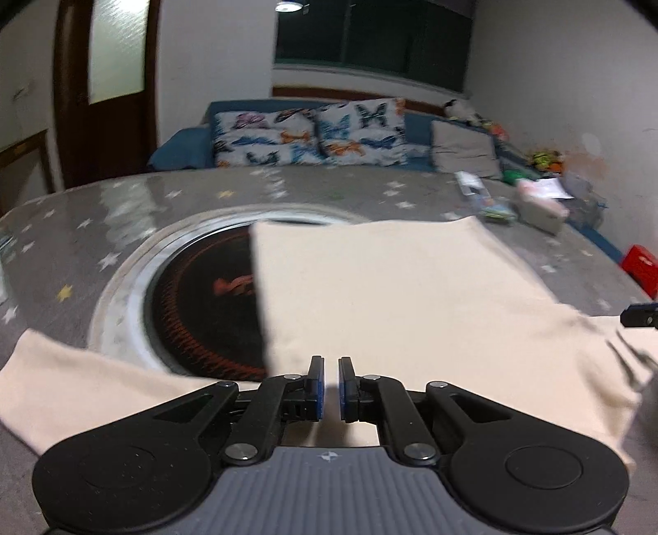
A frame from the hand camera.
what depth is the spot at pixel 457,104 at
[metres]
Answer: 2.028 m or so.
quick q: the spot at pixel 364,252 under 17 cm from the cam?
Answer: no
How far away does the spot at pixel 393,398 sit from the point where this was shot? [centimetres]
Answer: Maybe 9.4 cm.
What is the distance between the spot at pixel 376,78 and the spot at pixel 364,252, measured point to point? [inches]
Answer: About 101.8 in.
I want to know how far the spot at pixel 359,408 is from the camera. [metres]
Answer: It's about 0.104 m away.
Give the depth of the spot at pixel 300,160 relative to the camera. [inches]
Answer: Somewhere near 63.1 in.
